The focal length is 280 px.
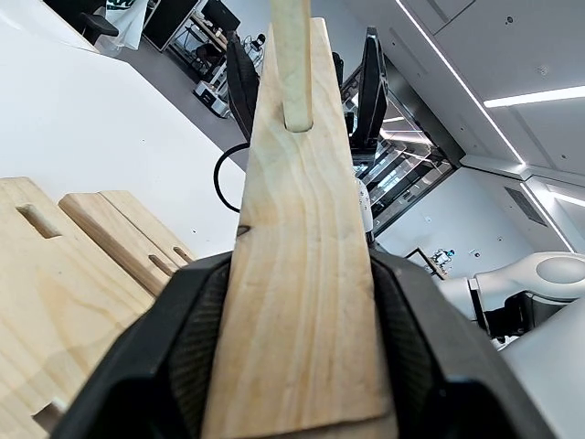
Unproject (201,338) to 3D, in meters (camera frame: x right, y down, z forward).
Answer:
(-0.023, 0.023, 0.065)

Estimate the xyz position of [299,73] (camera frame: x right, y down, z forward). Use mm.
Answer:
(0, -59, 100)

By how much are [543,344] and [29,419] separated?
1.245 feet

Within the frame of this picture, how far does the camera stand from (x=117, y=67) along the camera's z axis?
24.29 inches

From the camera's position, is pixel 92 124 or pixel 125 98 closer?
pixel 92 124

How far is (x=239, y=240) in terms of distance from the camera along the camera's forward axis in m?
0.089

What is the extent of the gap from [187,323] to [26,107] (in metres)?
0.453

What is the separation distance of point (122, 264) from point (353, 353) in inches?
10.82

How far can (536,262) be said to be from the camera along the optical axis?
307 mm

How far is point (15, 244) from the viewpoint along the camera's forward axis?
0.200 meters

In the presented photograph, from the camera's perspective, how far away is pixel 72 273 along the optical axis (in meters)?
0.217

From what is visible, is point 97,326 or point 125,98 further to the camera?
point 125,98

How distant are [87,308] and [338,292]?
21.5cm

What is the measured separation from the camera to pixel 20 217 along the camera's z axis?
216mm

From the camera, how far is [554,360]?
23.4 cm

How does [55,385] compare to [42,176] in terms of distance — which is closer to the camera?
[55,385]

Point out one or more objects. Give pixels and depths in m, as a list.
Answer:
- leg (302, 275): 0.082 m
- crossbar (292, 55): 0.094 m

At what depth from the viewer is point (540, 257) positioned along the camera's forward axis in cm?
30.8
